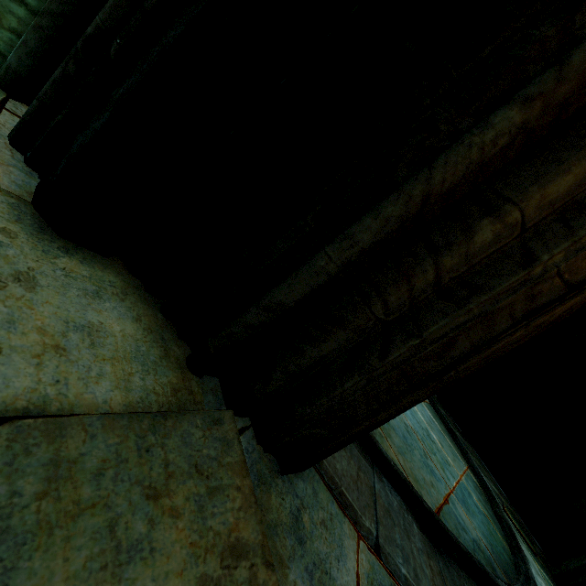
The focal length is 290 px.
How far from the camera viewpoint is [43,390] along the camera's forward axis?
0.69m

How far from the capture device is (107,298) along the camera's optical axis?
1.02m

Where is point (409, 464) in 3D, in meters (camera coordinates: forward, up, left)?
(3.02, -1.77, -1.20)

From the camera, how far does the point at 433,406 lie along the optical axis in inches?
330

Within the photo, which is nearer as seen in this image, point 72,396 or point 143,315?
point 72,396

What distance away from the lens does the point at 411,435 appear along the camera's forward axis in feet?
12.9

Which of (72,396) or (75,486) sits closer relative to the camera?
(75,486)

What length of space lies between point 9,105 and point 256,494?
1.94 metres

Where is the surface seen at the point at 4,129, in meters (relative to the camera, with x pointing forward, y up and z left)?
(1.18, 0.66, 1.16)

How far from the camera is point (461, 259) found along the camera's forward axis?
0.97 m

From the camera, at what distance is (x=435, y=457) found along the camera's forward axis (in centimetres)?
429

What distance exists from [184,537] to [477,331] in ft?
3.42

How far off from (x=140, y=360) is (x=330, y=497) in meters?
1.10

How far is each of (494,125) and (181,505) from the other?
1273mm

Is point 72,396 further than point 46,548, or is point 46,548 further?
point 72,396

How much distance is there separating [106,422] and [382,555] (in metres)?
1.53

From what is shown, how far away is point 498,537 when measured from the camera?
4.36 meters

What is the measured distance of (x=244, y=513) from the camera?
754 millimetres

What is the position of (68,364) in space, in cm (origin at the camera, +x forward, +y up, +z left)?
(77, -19, 59)

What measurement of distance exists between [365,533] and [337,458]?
0.36 m

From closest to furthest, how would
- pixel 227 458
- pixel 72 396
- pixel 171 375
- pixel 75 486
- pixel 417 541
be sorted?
pixel 75 486, pixel 72 396, pixel 227 458, pixel 171 375, pixel 417 541

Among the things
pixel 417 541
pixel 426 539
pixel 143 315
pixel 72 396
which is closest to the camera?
pixel 72 396

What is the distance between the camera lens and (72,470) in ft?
1.90
